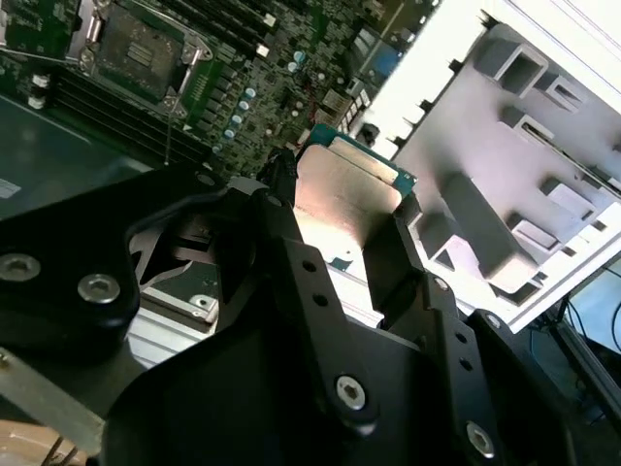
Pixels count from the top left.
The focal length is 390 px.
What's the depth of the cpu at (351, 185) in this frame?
15.3cm.

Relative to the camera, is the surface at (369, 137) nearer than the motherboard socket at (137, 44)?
Yes.

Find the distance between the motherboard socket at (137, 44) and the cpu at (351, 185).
25.5cm.

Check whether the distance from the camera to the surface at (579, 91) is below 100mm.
No.

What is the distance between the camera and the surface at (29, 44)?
31.0cm.

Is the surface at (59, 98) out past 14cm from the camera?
Yes.

